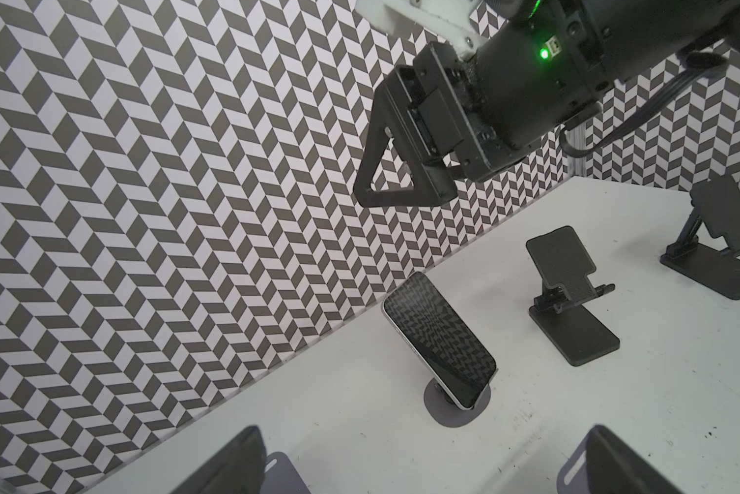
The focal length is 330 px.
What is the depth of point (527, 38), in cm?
14.5
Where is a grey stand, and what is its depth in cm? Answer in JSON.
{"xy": [446, 413], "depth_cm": 40.0}
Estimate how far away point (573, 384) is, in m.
0.386
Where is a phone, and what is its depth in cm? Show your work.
Position in the image: (446, 345)
Edges: (421, 358), (464, 323)
Size in pixels = √((464 − 421)² + (358 − 323)²) = 55 px
Physical size ≈ 6.5 cm
Distance = focal length × physical size / size in pixels = 330 × 6.5 / 55 = 39.0 cm
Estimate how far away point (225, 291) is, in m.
0.514
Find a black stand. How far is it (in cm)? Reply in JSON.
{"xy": [571, 326], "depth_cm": 44.5}
